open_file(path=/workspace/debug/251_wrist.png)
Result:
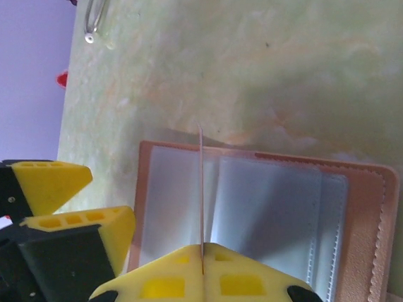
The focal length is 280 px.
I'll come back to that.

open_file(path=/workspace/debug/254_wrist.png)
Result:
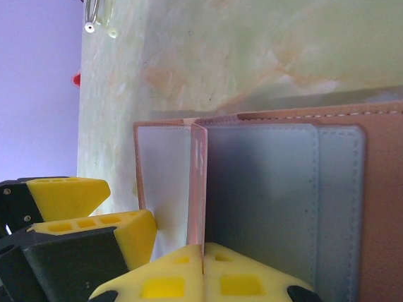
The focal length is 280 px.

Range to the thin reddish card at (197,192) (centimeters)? approximately 12.7 cm
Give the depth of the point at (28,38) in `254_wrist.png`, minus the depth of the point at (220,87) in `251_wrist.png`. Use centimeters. 35.7 cm
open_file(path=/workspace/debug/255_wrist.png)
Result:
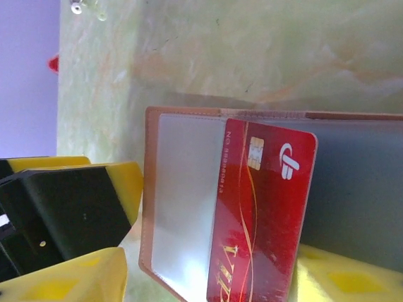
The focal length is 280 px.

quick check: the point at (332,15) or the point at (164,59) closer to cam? the point at (332,15)
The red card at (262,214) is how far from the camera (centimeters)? approximately 8.6 cm
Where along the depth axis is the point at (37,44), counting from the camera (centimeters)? approximately 51.5 cm
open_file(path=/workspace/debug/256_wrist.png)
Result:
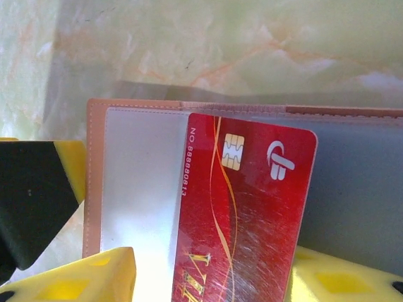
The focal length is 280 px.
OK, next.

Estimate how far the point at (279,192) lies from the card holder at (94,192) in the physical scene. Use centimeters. approximately 10.5 cm
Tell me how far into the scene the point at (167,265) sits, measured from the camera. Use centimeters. approximately 11.8 cm
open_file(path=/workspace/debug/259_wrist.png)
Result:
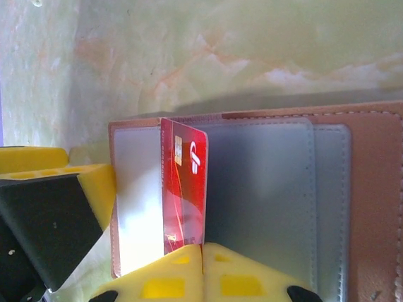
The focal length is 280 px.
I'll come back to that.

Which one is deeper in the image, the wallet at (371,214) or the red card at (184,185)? the red card
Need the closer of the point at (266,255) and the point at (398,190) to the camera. the point at (398,190)
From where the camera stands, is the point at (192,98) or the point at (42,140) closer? the point at (192,98)
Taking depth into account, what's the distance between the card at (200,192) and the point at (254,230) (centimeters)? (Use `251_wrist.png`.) approximately 4.3 cm
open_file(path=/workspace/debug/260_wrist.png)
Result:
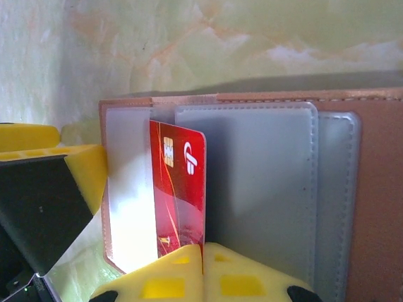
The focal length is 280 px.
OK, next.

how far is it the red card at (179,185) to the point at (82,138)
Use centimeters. approximately 12.1 cm
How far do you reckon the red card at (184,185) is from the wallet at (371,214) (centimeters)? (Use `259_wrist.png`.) approximately 6.2 cm
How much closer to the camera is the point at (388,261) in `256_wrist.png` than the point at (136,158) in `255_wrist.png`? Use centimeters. 14.0 cm
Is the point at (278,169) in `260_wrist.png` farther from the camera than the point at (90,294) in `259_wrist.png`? no
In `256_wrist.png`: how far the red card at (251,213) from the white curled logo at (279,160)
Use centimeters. approximately 1.9 cm
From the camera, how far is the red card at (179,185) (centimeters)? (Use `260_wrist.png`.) approximately 11.0 cm
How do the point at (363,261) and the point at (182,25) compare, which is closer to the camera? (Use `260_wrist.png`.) the point at (363,261)
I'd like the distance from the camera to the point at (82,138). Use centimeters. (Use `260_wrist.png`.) approximately 19.9 cm
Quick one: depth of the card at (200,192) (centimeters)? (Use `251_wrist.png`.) approximately 16.6 cm
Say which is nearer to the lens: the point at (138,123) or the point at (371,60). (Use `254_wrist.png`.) the point at (371,60)
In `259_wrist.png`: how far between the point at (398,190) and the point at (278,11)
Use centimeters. approximately 6.5 cm
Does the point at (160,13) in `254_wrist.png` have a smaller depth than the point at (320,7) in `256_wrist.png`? no
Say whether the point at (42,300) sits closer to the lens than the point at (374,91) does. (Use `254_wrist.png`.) no
